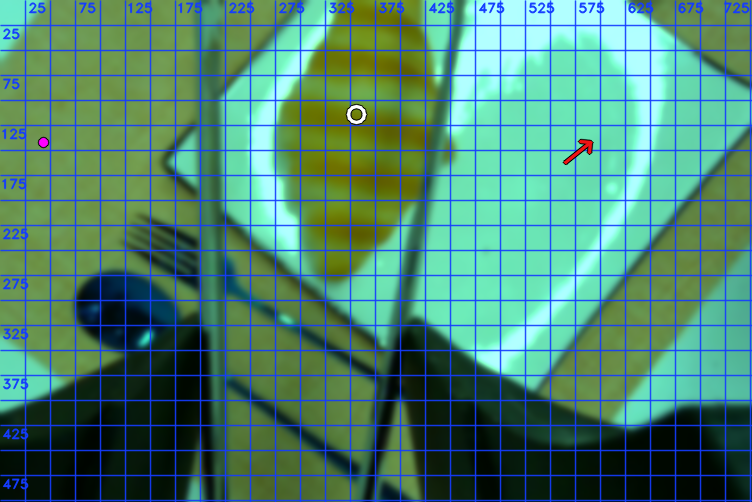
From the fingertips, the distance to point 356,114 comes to 11.3 cm.
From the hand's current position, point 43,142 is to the left.
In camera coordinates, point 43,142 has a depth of 26.9 cm.
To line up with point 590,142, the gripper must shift right.
